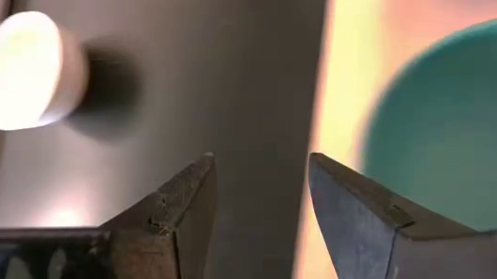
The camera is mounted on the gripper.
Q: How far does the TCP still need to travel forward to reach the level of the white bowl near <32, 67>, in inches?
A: That'd be 12.8 inches.
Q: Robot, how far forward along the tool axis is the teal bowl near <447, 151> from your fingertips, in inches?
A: 3.3 inches from the fingertips.
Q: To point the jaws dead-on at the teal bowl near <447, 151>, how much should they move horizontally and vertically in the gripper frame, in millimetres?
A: It's 131 millimetres to the right and 38 millimetres down.
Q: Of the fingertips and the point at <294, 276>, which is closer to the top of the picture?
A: The fingertips are closer to the top edge than the point at <294, 276>.
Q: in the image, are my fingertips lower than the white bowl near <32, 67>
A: Yes.
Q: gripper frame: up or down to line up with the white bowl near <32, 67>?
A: Move the gripper down.
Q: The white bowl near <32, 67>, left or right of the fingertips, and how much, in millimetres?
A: 297 millimetres to the left, more or less.
